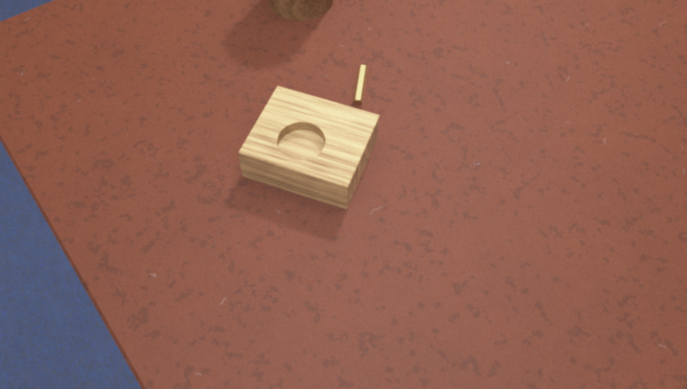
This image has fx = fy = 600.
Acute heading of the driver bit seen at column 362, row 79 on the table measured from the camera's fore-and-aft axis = 6 degrees
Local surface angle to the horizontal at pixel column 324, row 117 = 0 degrees
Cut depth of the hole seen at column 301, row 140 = 0.8 centimetres
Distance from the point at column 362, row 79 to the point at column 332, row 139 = 7.5 centimetres
